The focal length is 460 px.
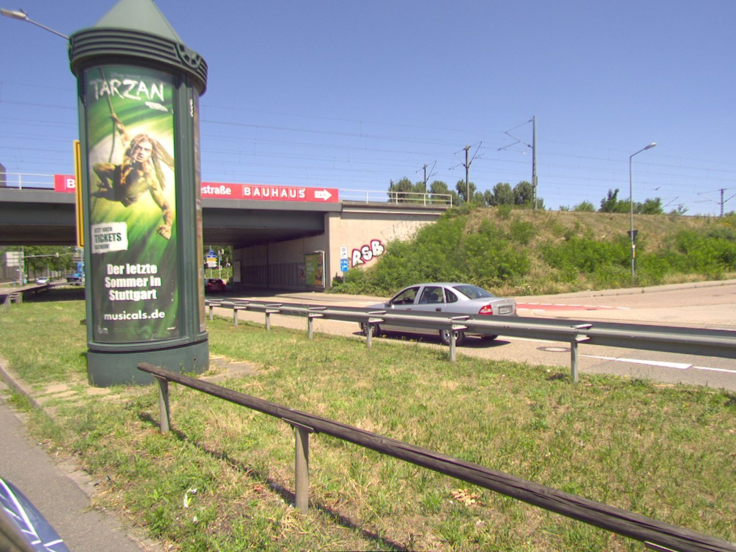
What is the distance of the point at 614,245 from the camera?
35.2m

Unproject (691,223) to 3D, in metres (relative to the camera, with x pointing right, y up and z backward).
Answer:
(34.49, 5.47, -48.01)

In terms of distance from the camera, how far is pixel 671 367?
7.34 m

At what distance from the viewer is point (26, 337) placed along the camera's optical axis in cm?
1120

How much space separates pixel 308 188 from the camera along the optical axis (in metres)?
34.1

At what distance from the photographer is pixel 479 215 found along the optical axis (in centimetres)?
3778

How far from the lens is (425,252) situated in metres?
31.0

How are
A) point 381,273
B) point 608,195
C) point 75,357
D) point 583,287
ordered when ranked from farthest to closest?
point 608,195
point 381,273
point 583,287
point 75,357

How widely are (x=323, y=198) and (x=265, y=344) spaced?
26.3 metres

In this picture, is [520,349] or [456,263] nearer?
[520,349]

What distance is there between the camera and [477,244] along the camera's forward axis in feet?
103

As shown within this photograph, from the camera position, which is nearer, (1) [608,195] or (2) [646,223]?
(2) [646,223]

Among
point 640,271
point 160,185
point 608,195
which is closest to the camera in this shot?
point 160,185

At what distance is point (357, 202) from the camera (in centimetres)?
3648

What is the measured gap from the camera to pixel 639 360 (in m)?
8.07

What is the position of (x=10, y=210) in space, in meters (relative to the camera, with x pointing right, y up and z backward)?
(-22.34, 3.96, -29.27)

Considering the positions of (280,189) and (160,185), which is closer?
(160,185)

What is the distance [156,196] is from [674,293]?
93.5ft

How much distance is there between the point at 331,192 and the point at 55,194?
57.5 ft

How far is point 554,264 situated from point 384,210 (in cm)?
1330

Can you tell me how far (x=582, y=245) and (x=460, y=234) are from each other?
9656 millimetres

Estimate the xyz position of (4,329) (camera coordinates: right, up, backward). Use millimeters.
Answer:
(-10100, -1443, -13036)

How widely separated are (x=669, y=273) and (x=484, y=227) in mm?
13072
